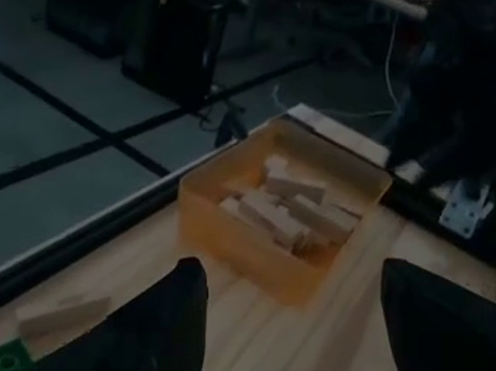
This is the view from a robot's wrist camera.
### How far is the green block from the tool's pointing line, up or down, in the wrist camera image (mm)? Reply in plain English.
Seen from the wrist camera, the green block sits off the gripper axis vertically, at 175 millimeters down.

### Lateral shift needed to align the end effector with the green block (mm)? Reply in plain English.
To be in line with the green block, the fingertips should slide 197 millimeters left.

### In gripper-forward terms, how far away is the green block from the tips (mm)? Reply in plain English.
To be level with the green block, the gripper must still advance 194 millimeters.

